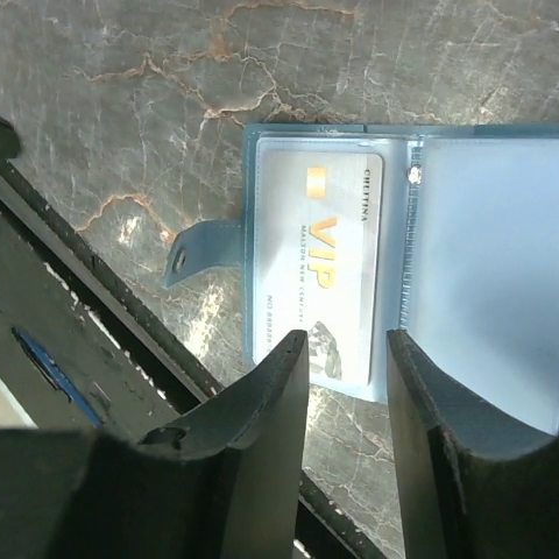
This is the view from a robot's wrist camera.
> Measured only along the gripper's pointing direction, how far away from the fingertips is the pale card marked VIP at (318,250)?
About 4.8 cm along the axis.
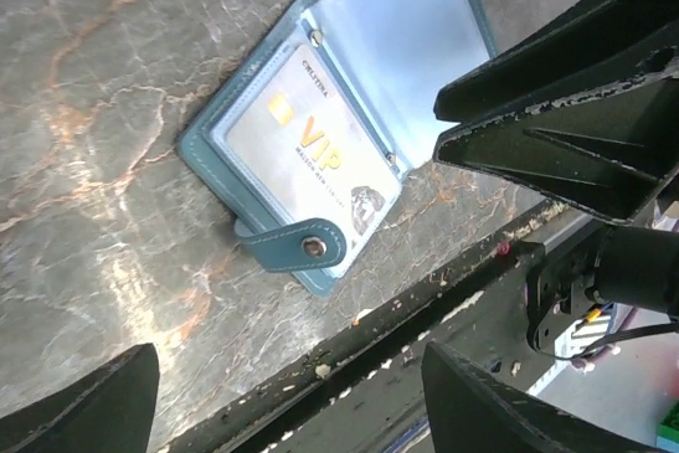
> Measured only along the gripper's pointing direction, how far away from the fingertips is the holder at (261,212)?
About 8.9 cm along the axis.
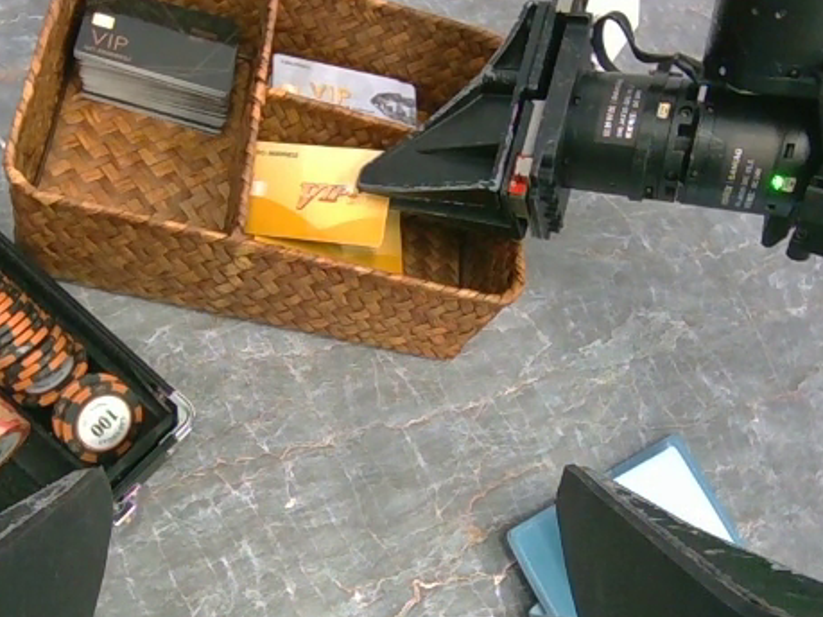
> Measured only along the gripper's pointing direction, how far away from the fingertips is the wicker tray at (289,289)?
About 21.4 cm along the axis.
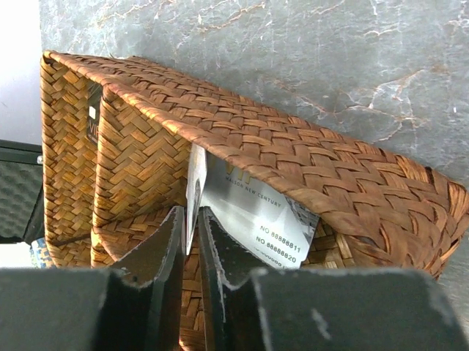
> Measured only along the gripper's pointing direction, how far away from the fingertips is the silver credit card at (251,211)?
About 0.8 cm along the axis.
